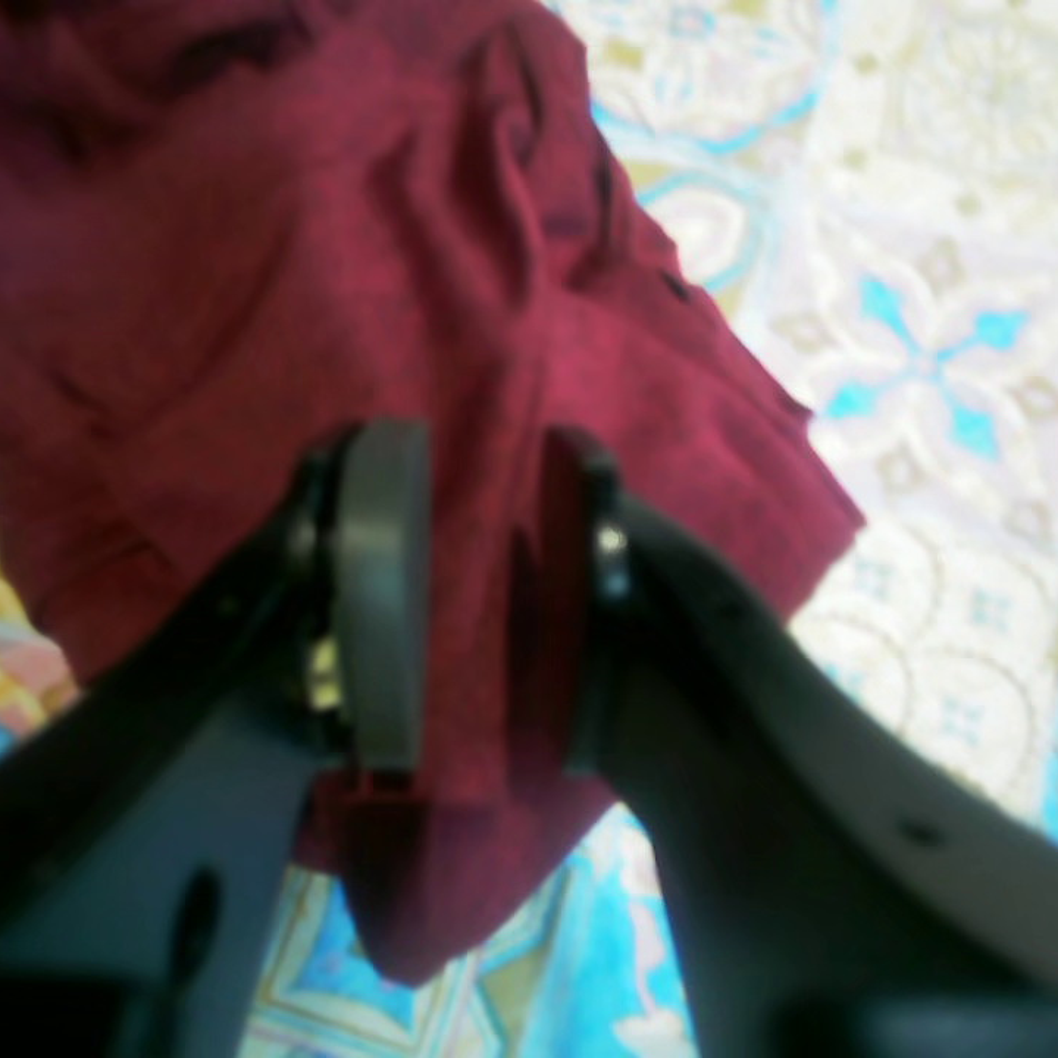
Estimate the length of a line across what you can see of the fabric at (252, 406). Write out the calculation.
Actual size ≈ 18.4 cm
Endpoints: (2, 561), (626, 176)
Size in pixels = √((626 − 2)² + (561 − 176)²) = 733 px
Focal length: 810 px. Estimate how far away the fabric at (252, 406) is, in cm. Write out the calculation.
Depth = focal length × actual size ÷ size in pixels = 810 × 18.4 ÷ 733 = 20.3 cm
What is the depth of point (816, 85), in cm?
23.5
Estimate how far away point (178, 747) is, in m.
0.06
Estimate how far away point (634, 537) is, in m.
0.09
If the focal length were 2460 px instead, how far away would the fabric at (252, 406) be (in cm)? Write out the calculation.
Depth = focal length × actual size ÷ size in pixels = 2460 × 18.4 ÷ 733 = 61.8 cm
